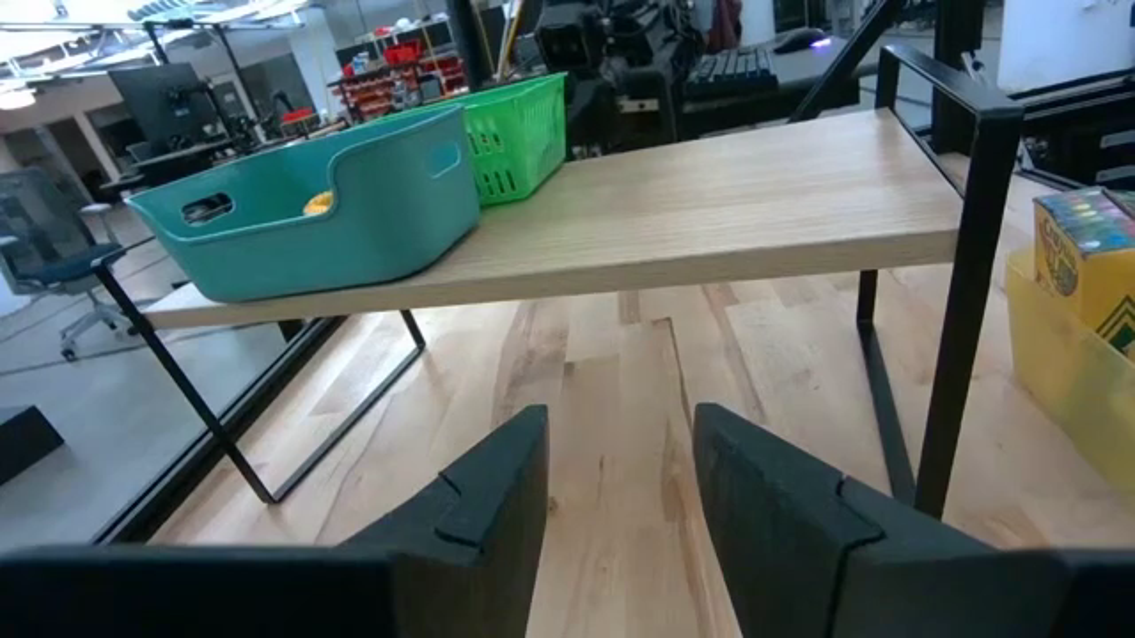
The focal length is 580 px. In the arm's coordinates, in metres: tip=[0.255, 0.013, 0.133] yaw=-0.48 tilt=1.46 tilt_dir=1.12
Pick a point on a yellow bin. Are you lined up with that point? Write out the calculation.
Yellow bin: pixel (1073, 371)
Where the gripper would land, going straight down: below the picture
Offset right in the picture: about 0.194 m
Offset up in the picture: about 0.132 m
Picture right, in the arm's axes = (cos(yaw), sin(yaw)) = (cos(-0.48), sin(-0.48)) = (0.887, -0.462)
Picture up, in the arm's axes = (-sin(yaw), cos(yaw)) = (0.462, 0.887)
Move = offset right * picture right + offset up * picture up = 0.194 * (0.887, -0.462) + 0.132 * (0.462, 0.887) = (0.233, 0.027) m
New position = tip + move = (0.255, 0.013) + (0.233, 0.027) = (0.488, 0.040) m
Distance to move = sqrt(0.233^2 + 0.027^2) = 0.235 m
Lined up (within 0.02 m)? 0.235 >= 0.02, so no
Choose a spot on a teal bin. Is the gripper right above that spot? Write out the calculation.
Teal bin: pixel (254, 250)
Where the gripper would land, going straight down: below the picture
Offset right in the picture: about -0.169 m
Offset up in the picture: about 0.178 m
Picture right, in the arm's axes = (cos(yaw), sin(yaw)) = (cos(-0.48), sin(-0.48)) = (0.887, -0.462)
Picture up, in the arm's axes = (-sin(yaw), cos(yaw)) = (0.462, 0.887)
Move = offset right * picture right + offset up * picture up = -0.169 * (0.887, -0.462) + 0.178 * (0.462, 0.887) = (-0.068, 0.236) m
New position = tip + move = (0.255, 0.013) + (-0.068, 0.236) = (0.187, 0.249) m
Distance to move = sqrt((-0.068)^2 + 0.236^2) = 0.246 m
Lined up (within 0.02 m)? 0.246 >= 0.02, so no
